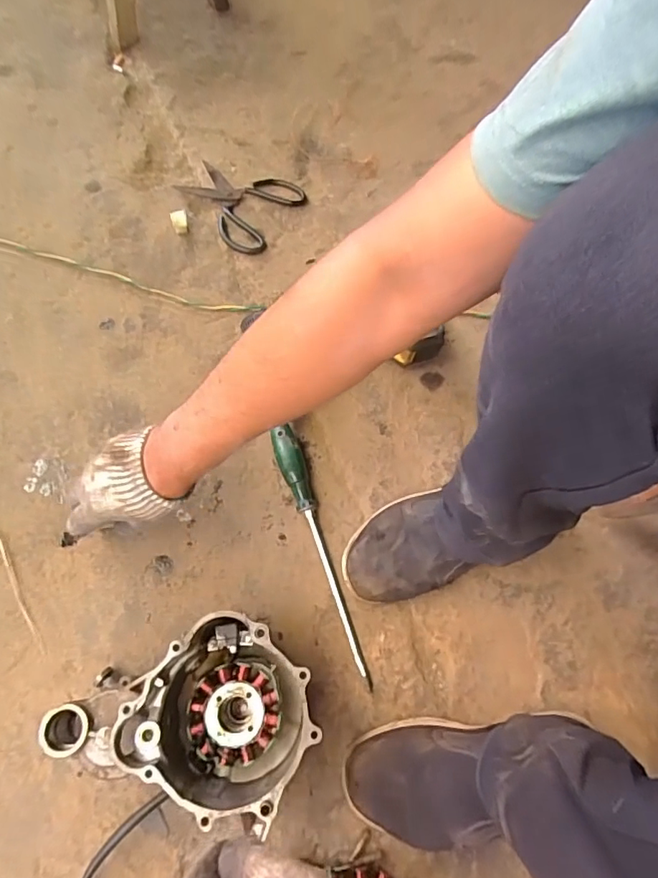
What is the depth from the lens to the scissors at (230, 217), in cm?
79.6
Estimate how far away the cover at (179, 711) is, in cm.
47.8
